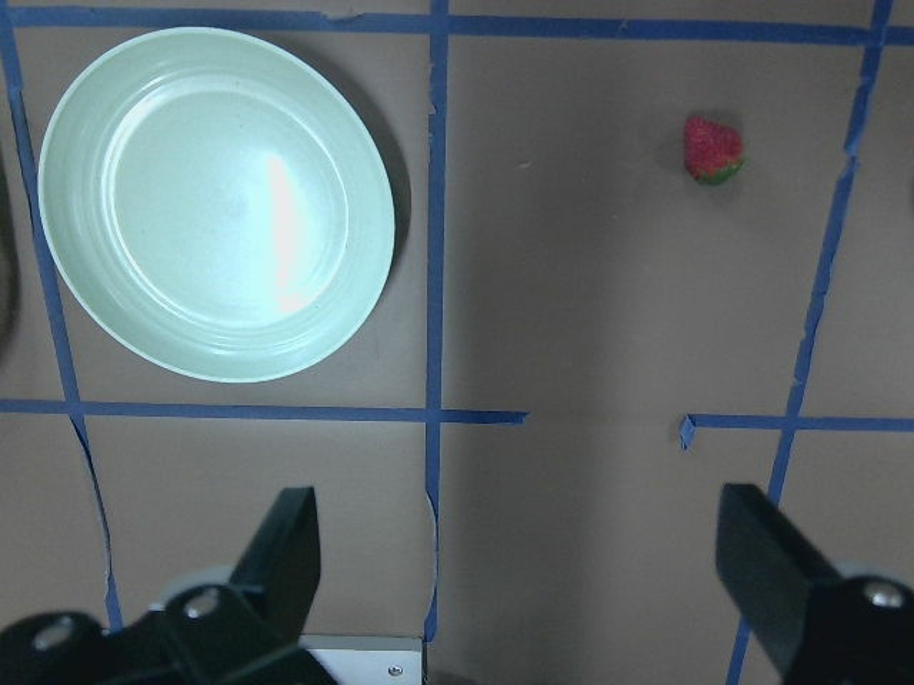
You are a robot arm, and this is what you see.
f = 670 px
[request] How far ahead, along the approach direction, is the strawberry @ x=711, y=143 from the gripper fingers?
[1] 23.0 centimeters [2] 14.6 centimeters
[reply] 1
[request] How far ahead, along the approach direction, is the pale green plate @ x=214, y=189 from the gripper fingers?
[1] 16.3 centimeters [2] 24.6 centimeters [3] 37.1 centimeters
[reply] 2
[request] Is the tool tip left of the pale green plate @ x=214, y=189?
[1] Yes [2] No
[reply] 2
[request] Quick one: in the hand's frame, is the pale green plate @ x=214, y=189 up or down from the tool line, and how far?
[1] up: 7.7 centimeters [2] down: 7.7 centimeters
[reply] 1
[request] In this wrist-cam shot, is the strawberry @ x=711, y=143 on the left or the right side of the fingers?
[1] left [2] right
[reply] 2
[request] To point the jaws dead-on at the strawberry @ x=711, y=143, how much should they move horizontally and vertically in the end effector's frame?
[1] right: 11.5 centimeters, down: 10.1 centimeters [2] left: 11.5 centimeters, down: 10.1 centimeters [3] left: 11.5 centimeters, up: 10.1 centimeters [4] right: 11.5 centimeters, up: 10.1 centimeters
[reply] 4
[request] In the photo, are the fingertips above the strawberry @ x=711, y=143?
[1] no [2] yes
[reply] 1
